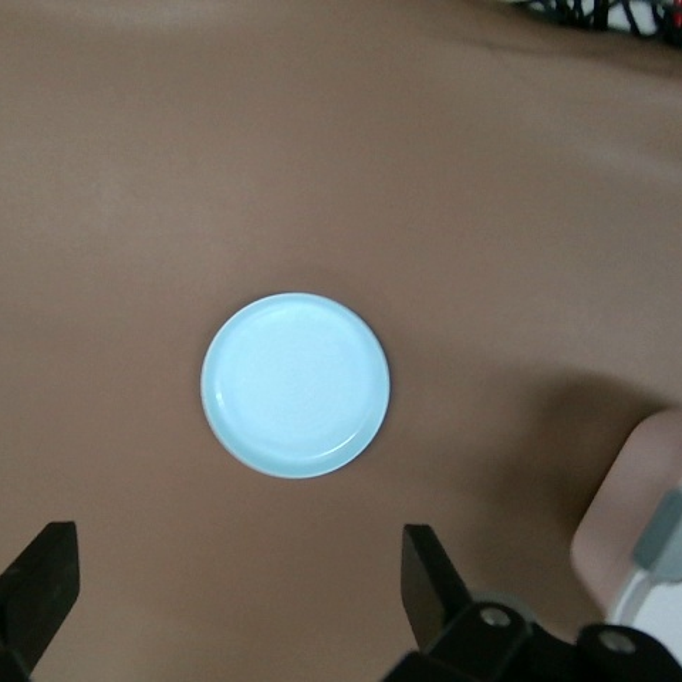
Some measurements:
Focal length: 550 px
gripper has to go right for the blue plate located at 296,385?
yes

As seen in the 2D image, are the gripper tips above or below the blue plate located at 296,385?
below

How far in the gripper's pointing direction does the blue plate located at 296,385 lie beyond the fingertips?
399 millimetres

